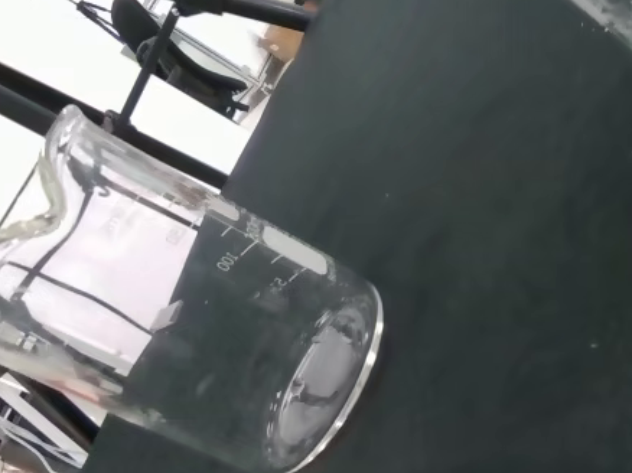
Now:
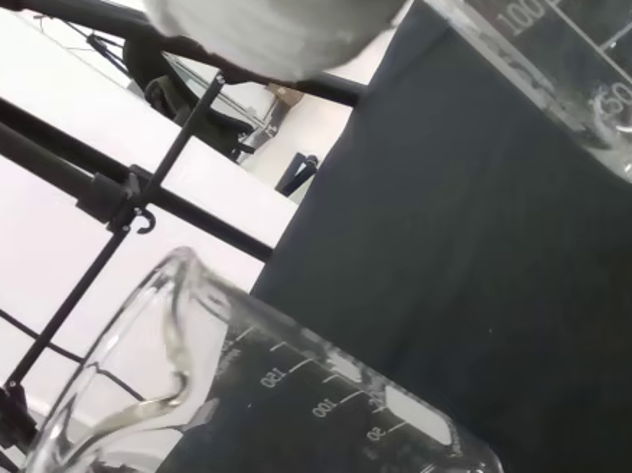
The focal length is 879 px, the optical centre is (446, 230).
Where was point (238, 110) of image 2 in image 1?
[233, 69]
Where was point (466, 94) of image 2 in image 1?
[392, 1]
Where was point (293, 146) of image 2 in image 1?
hidden
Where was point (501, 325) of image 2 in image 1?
[395, 189]
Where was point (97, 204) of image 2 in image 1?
hidden
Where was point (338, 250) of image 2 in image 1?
[282, 159]
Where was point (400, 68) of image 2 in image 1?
out of view
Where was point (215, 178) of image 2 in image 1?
[210, 135]
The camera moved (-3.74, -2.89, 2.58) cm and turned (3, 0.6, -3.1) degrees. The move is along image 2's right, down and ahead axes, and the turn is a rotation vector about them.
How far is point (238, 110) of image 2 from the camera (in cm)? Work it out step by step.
In image 1: (233, 69)
Lens distortion: small
Without the rotation = (233, 69) rotated by (-3, -0.6, 3.1) degrees = (233, 104)
Disparity in y = 104 - 110 = -6 px, too small to triangulate
Estimated depth: about 429.7 cm
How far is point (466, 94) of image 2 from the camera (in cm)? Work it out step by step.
In image 1: (392, 1)
Lens distortion: small
Without the rotation = (392, 1) rotated by (-3, -0.6, 3.1) degrees = (395, 47)
Disparity in x = 395 - 466 = -71 px
Pixels from centre = 395 - 446 = -51 px
Depth = (focal length * move right - pixels from centre * move ahead) / disparity = (879 * (-3.74) - (-51) * 2.58) / (-71) = (-3287.46 - (-131.58)) / (-71) = -3155.88 / (-71) = 44.4 cm
